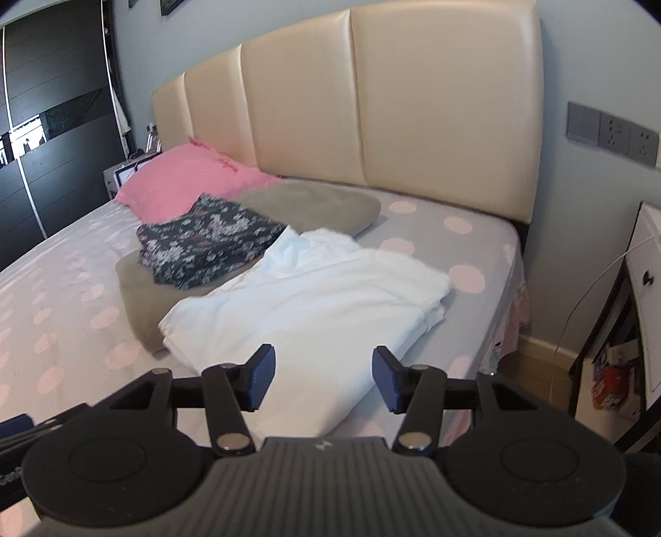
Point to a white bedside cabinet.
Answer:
(649, 298)

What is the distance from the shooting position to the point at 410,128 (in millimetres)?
707

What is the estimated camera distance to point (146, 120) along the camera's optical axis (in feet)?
5.927

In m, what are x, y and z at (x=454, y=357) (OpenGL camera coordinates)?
(0.169, -0.107, -0.378)

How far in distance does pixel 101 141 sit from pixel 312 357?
8.746 ft

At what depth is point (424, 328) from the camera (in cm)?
38.8

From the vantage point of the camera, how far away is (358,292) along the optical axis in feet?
1.350

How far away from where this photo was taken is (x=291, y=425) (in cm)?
27.6

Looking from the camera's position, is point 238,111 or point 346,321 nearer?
point 346,321

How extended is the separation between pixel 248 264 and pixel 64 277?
2.332 ft

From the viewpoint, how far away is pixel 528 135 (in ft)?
1.728

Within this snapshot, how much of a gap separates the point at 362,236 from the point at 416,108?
1.201ft

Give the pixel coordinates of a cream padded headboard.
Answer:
(413, 116)

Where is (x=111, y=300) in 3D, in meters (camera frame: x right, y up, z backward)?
(-0.482, -0.052, -0.566)

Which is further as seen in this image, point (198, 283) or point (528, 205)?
point (528, 205)

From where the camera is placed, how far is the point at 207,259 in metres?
0.463

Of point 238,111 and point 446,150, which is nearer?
point 446,150

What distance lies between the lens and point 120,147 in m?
2.003

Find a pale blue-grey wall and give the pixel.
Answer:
(587, 54)

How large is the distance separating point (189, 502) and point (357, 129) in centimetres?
89.8
